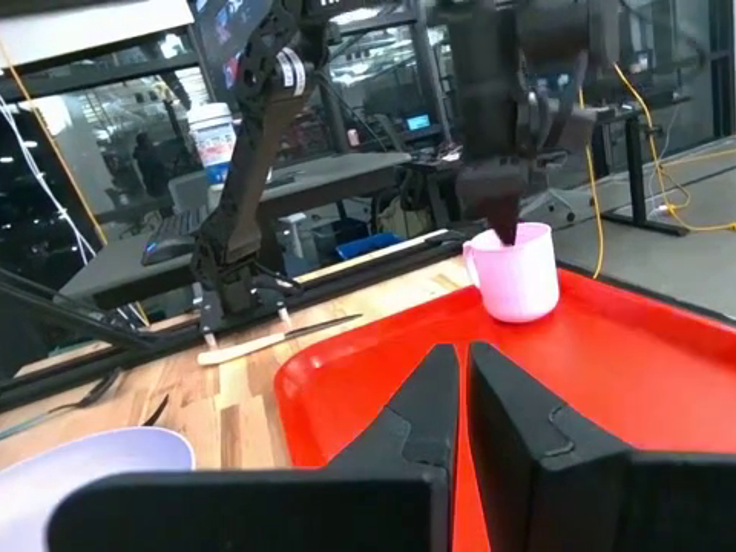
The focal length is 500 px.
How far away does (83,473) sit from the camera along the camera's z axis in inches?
18.46

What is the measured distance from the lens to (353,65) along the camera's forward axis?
13.194ft

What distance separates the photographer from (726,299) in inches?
87.42

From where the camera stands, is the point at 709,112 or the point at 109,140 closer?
the point at 109,140

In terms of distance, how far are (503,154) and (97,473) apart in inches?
18.16

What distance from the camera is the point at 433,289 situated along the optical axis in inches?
28.19

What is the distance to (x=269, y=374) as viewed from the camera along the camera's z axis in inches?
23.31

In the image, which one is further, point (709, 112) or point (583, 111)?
point (709, 112)

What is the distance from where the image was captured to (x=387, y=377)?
1.640ft

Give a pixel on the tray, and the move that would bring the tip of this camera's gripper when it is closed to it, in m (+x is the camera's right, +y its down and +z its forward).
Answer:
[709, 400], offset (0.227, 0.072, 0.230)

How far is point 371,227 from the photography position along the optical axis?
3689mm

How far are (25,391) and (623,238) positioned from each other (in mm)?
3466

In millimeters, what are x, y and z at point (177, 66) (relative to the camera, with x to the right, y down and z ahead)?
(-1375, -1517, 3719)

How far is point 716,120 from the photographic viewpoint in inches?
185.17

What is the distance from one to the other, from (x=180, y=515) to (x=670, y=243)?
3563 mm

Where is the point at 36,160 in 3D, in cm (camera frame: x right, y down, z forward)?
(-227.9, -79.8, 361.3)

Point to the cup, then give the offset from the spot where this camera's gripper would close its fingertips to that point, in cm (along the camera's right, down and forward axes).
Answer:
[522,269], offset (13.8, -2.6, 39.1)

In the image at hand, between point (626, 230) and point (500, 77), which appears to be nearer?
point (500, 77)

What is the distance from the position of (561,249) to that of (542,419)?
3.575m
